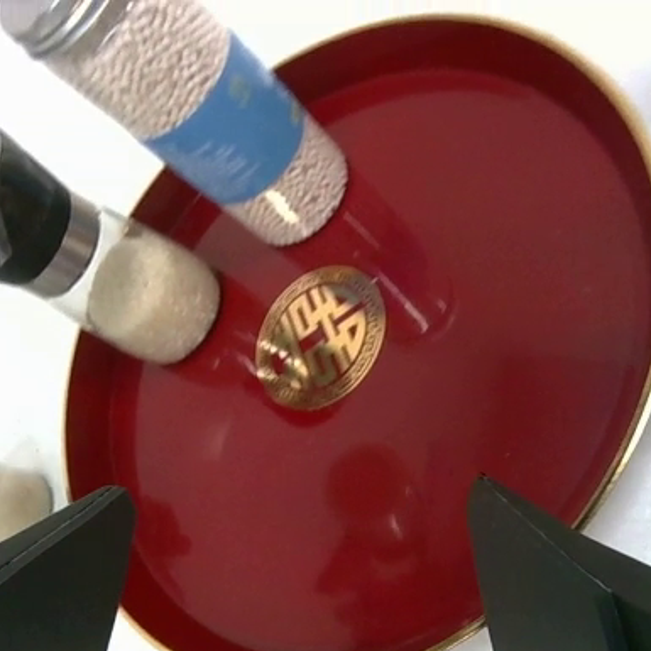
1. What's the approach distance from the fingertips to the silver-lidded jar near (202, 102)?
about 17.1 centimetres
2. Operator check: the silver-lidded jar near (202, 102) left or right of TCP?
left
